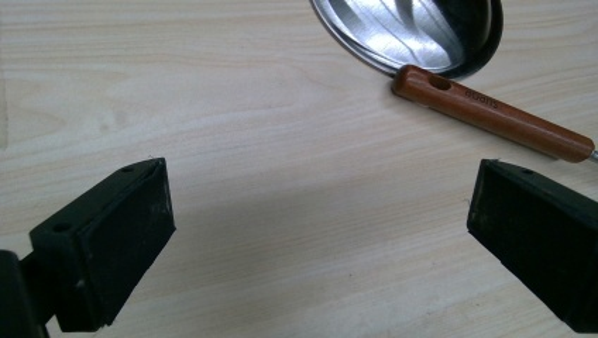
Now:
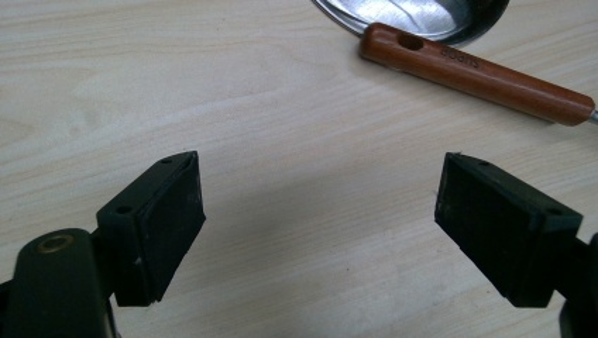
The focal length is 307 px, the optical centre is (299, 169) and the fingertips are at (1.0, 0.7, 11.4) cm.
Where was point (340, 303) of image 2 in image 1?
[341, 307]
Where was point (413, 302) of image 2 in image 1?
[410, 310]
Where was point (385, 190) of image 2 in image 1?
[388, 204]
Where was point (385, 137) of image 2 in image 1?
[388, 155]
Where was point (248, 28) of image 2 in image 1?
[270, 50]
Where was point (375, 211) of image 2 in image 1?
[377, 223]
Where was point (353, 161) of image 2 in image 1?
[359, 175]
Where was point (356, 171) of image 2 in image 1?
[361, 184]
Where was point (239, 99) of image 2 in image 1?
[258, 111]
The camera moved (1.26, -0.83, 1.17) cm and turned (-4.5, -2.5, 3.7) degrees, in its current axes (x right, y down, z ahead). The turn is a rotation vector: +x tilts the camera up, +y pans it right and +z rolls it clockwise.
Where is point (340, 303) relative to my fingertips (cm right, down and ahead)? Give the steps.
Match in image 1: (341, 307)
Lens distortion: small
With the camera's turn undone = (341, 307) rotated by (4.5, 2.5, -3.7) degrees = (361, 277)
Disparity in y = 277 - 303 = -26 px
Pixels from centre = 277 - 169 = 108 px
Depth = (focal length * move down - pixels from centre * move ahead) / disparity = (307 * (-0.83) - 108 * 1.17) / (-26) = (-254.81 - 126.36) / (-26) = -381.17 / (-26) = 14.7 cm
Right of the camera = (x - centre x) * depth / focal length = (340 - 299) * 14.7 / 307 = 2.0 cm
Down from the camera = (y - centre y) * depth / focal length = (303 - 169) * 14.7 / 307 = 6.4 cm
From the fingertips = (right, down, depth) - fingertips = (2.0, 6.4, 14.7) - (1.0, 0.7, 11.4) = (1.0, 5.7, 3.3) cm
Between the fingers? no
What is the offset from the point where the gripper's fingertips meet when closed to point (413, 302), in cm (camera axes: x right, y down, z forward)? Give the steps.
Match in image 1: (410, 310)
Lens distortion: small
With the camera's turn undone = (410, 310) rotated by (4.5, 2.5, -3.7) degrees = (430, 276)
Disparity in y = 276 - 302 = -26 px
Pixels from centre = 276 - 169 = 107 px
Depth = (focal length * move down - pixels from centre * move ahead) / disparity = (307 * (-0.83) - 107 * 1.17) / (-26) = (-254.81 - 125.19) / (-26) = -380 / (-26) = 14.6 cm
Right of the camera = (x - centre x) * depth / focal length = (413 - 299) * 14.6 / 307 = 5.4 cm
Down from the camera = (y - centre y) * depth / focal length = (302 - 169) * 14.6 / 307 = 6.3 cm
From the fingertips = (right, down, depth) - fingertips = (5.4, 6.3, 14.6) - (1.0, 0.7, 11.4) = (4.4, 5.6, 3.2) cm
Between the fingers? no
